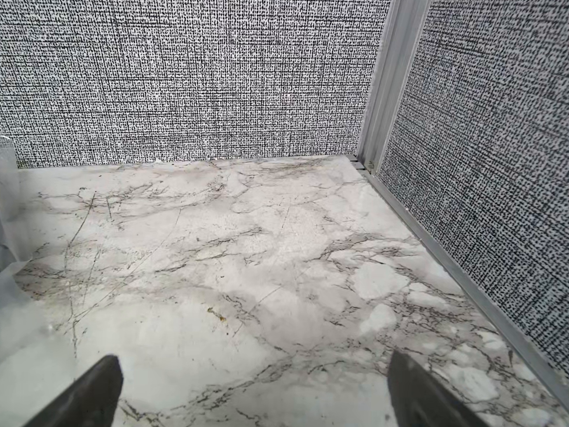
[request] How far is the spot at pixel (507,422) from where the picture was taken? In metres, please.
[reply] 0.196 m, roughly.
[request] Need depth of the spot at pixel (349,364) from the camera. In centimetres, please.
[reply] Its depth is about 21.3 cm.
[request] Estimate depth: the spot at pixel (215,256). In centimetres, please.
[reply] Its depth is about 28.4 cm.
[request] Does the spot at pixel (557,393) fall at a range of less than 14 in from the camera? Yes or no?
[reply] yes
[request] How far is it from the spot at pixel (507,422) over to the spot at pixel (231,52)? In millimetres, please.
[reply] Roughly 426 mm in a straight line.
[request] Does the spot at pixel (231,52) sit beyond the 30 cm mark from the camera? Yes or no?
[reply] yes
